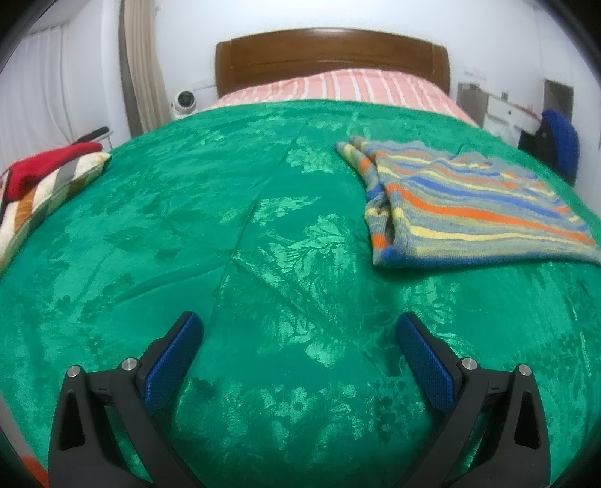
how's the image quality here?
Well lit but a bit soft and hazy.
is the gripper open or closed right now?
The gripper is open.
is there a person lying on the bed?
No, nobody is lying on the bed.
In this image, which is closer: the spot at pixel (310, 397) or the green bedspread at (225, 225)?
The spot at pixel (310, 397).
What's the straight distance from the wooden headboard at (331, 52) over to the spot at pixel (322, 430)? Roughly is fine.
About 73 inches.
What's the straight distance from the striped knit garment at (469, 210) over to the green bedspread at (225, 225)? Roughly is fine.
About 7 inches.
